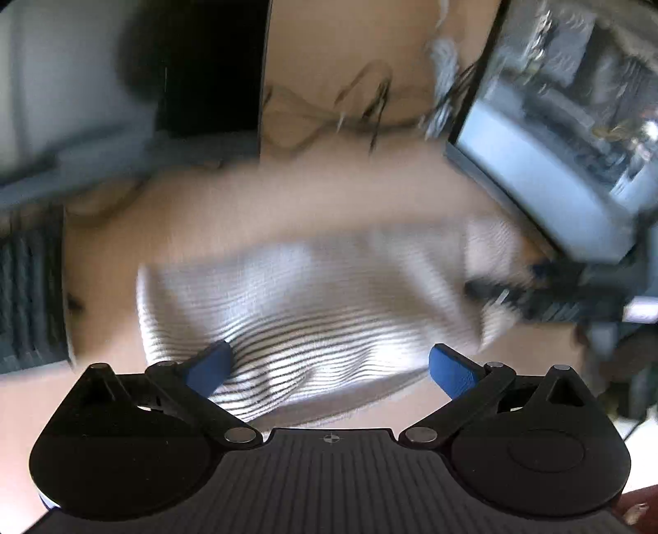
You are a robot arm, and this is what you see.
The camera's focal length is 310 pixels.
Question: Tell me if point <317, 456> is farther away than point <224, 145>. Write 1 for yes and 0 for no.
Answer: 0

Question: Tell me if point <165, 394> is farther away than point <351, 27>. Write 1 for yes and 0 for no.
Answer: 0

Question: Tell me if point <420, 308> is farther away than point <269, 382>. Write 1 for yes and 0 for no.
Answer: 1

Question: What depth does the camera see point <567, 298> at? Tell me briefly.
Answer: Close to 16.4 centimeters.

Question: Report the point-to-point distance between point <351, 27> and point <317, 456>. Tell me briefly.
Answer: About 42.6 centimeters, straight-line.

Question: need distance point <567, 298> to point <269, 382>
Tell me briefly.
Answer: It comes to 19.5 centimeters.

